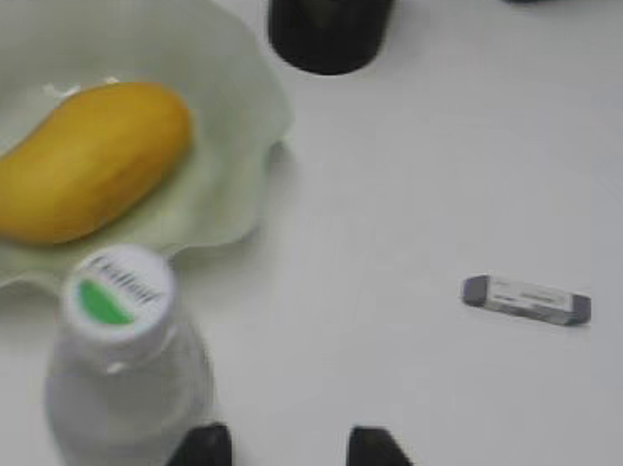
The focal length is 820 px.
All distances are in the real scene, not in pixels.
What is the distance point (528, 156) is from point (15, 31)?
1.016ft

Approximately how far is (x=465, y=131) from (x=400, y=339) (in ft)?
0.504

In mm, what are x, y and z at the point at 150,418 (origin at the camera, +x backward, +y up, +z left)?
(-271, -62, 54)

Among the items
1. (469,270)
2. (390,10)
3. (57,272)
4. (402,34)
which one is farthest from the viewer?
(402,34)

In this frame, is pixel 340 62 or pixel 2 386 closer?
pixel 2 386

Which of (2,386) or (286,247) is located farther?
(286,247)

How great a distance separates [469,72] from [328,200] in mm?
143

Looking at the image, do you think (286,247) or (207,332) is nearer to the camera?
(207,332)

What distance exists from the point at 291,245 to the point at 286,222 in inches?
0.62

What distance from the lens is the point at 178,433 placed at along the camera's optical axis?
0.288 metres

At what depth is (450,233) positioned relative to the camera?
47.0 centimetres

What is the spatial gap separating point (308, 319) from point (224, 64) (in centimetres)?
15.2

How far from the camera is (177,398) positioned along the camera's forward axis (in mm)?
274

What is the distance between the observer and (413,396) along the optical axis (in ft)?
1.350

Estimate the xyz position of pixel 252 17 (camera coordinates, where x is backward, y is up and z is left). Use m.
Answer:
(-0.549, 0.142, 0.039)

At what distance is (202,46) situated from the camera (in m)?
0.473

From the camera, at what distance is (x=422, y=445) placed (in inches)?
15.67

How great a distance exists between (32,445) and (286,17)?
28.6 cm

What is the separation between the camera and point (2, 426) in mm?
377

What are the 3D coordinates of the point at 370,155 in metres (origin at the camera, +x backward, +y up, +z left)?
(-0.496, 0.046, -0.035)

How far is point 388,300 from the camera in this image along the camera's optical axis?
44.1 centimetres

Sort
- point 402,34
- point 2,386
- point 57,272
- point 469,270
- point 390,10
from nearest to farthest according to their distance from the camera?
point 2,386, point 57,272, point 469,270, point 390,10, point 402,34

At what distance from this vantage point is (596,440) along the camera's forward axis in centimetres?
41.1
